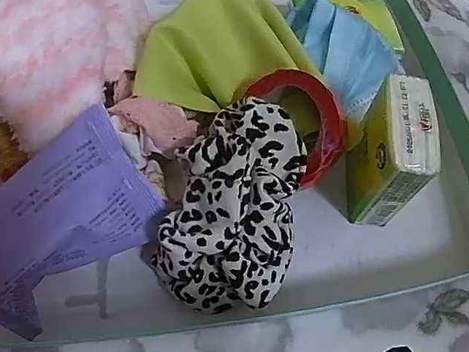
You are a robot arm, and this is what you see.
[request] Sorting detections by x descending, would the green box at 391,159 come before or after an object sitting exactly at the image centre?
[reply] before
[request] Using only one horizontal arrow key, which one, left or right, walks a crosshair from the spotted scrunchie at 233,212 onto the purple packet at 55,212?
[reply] left
